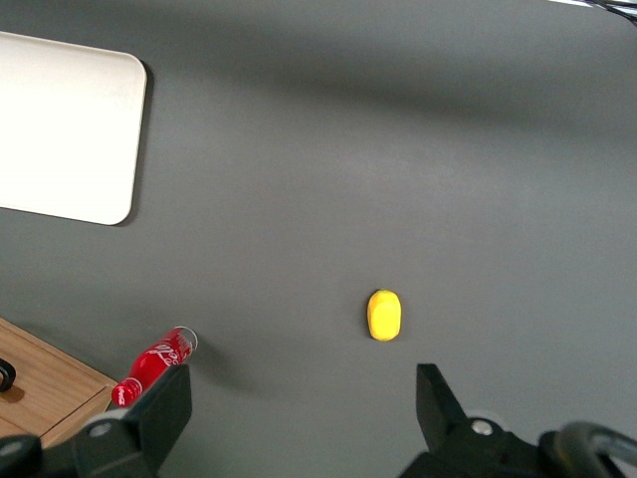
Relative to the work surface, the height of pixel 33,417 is 144 mm.
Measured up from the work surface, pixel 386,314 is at 42 mm.
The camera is 614 mm above the work surface.
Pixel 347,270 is 0 mm above the work surface.
